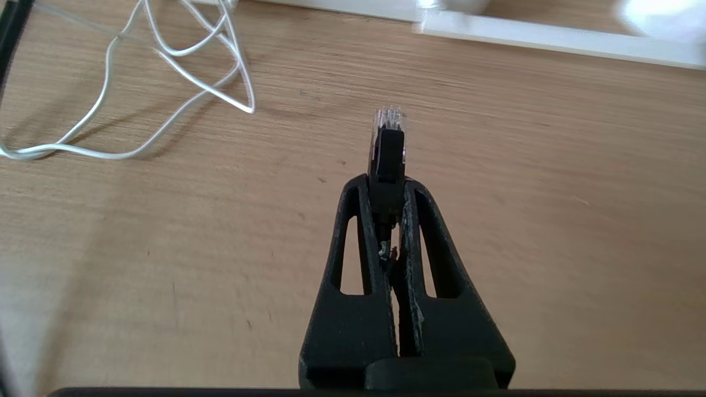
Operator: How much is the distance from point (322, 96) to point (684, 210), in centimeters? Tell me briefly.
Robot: Point (322, 96) and point (684, 210) are 24cm apart.
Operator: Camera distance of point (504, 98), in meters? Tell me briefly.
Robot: The camera is separated from point (504, 98) by 0.24m.
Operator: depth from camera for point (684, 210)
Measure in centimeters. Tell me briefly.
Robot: From the lens, point (684, 210) is about 21cm away.
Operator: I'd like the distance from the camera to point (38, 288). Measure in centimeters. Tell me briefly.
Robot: Point (38, 288) sits 20cm from the camera.
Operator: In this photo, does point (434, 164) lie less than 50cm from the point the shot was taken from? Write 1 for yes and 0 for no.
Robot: 1
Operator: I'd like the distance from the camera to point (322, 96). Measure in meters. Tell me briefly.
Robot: The z-distance from the camera to point (322, 96) is 0.24m.
